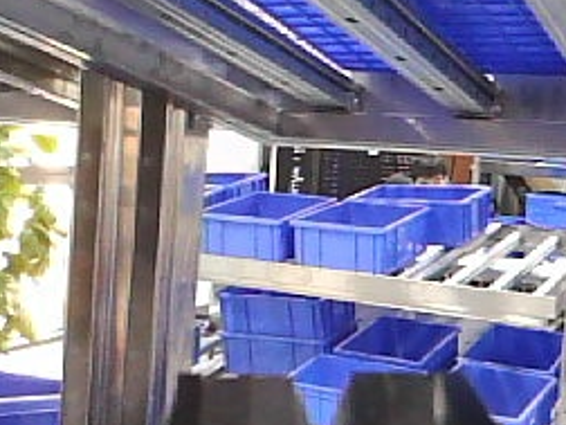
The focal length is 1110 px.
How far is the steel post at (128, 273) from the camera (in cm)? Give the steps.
True size: about 11.5 cm
Endpoints: (69, 269), (193, 278)
Apparent size = sqrt((193 - 69)^2 + (278 - 269)^2) = 124 px
Depth = focal length * true size / apparent size = 1110 * 11.5 / 124 = 102.9 cm
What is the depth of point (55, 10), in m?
0.784
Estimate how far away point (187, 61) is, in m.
0.933
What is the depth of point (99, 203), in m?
1.011
